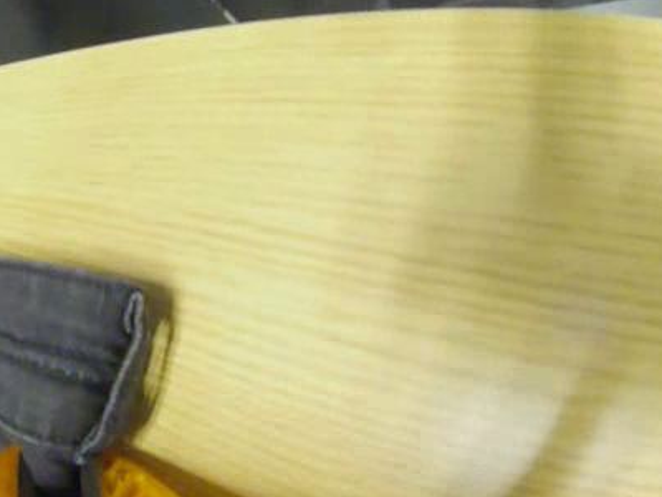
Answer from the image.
Q1. Quick one: how much further out is the spot at (x=73, y=136) than the spot at (x=22, y=486)? Roughly is fine.
A1. 6 cm

Q2. Quick one: how much further out is the spot at (x=161, y=57) than the spot at (x=310, y=441)? Roughly is fine.
A2. 4 cm

Q3. what is distance between the spot at (x=442, y=12) and the spot at (x=161, y=57)
Roughly is fine.
A3. 9 cm

Q4. From where this photo was taken, how far away is the spot at (x=217, y=383)? Roughly is fine.
A4. 13 cm

Q5. For this image, determine the depth of the spot at (x=450, y=19). Roughly is fine.
A5. 12 cm

Q6. How far is the spot at (x=442, y=12) from me, looking through this camera? Roughly is fine.
A6. 12 cm

